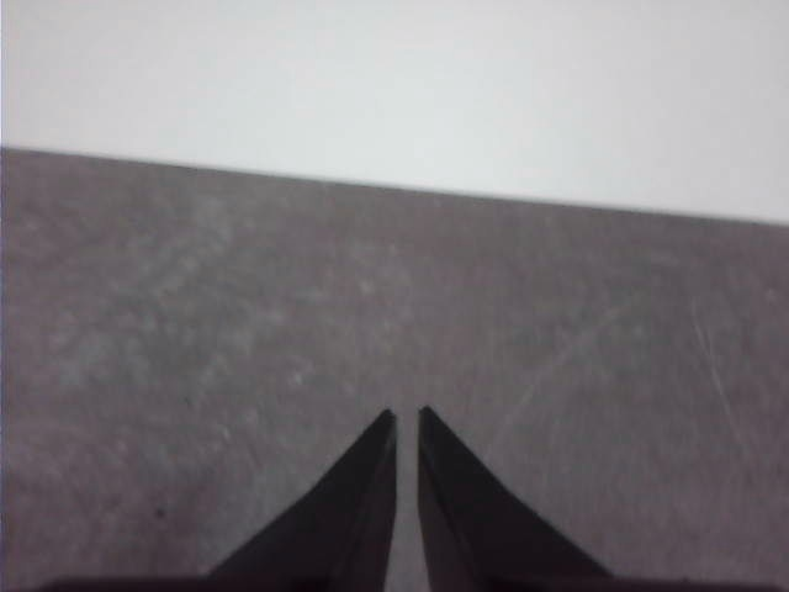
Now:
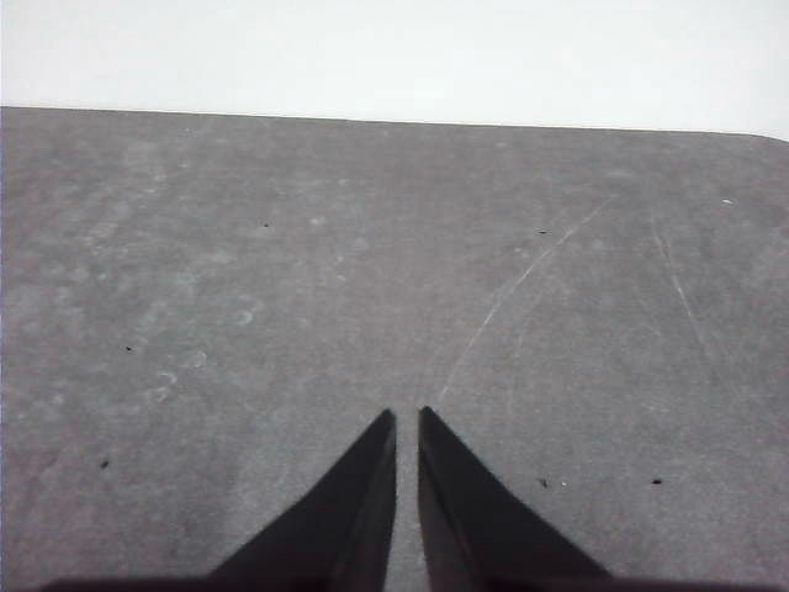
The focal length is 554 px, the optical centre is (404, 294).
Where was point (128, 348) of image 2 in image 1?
[188, 401]
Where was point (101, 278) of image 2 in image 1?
[167, 329]
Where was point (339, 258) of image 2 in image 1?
[385, 325]
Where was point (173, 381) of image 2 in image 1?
[226, 437]
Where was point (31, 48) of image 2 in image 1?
[120, 107]
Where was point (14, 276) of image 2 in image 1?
[90, 322]
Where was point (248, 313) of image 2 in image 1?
[298, 375]
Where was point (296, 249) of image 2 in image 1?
[346, 314]
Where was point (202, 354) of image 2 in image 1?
[254, 412]
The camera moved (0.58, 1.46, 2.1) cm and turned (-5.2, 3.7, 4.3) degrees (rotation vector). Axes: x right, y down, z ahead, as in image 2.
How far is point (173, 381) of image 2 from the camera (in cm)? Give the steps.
In image 1: (226, 437)
Lens distortion: small
Corrected for the turn = (226, 437) rotated by (5.2, -3.7, -4.3) degrees = (199, 401)
Shift in x = 199 - 173 = 26 px
Pixels from centre = 199 - 404 = -205 px
Depth = (focal length × move right - pixels from centre × move ahead) / shift = (554 × 0.58 - (-205) × 2.1) / 26 = (321.32 - (-430.5)) / 26 = 751.82 / 26 = 28.9 cm
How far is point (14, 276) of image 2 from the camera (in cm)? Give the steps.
In image 1: (90, 322)
Lens distortion: small
Corrected for the turn = (90, 322) rotated by (5.2, -3.7, -4.3) degrees = (43, 298)
Shift in x = 43 - 14 = 29 px
Pixels from centre = 43 - 404 = -361 px
Depth = (focal length × move right - pixels from centre × move ahead) / shift = (554 × 0.58 - (-361) × 2.1) / 29 = (321.32 - (-758.1)) / 29 = 1079.42 / 29 = 37.2 cm
